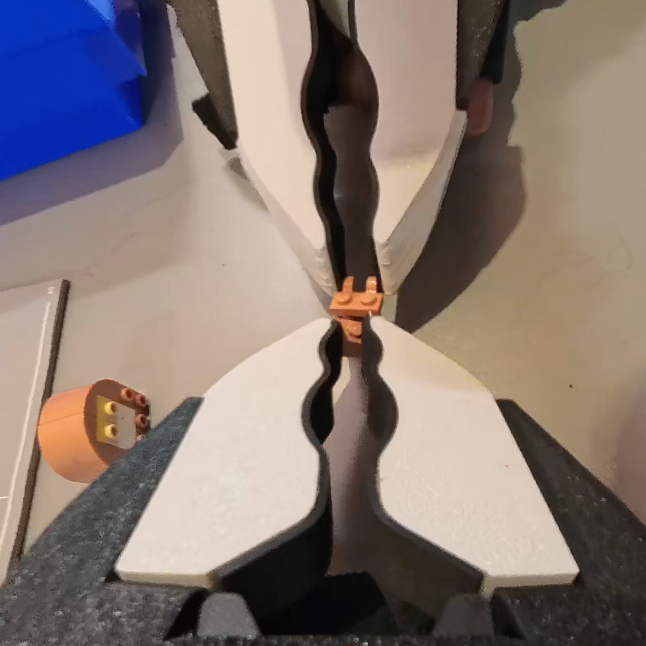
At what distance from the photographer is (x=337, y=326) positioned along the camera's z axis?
0.405 ft

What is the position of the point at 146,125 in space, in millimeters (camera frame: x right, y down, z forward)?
(-90, -100, 256)

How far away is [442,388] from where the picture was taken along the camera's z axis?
0.313 feet

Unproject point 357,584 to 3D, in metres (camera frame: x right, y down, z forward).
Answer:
(0.011, 0.080, 0.134)

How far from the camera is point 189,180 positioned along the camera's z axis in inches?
9.05

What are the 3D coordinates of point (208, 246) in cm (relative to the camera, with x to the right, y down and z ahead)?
(-4.9, -3.2, 20.9)

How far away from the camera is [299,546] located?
6.7 cm

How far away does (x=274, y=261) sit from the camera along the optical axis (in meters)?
0.196

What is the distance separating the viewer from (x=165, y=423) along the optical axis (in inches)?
3.50

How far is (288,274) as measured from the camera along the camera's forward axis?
7.54 inches

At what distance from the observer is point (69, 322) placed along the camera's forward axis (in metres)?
0.209

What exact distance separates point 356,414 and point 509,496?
9.0cm

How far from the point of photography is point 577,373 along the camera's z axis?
145 millimetres
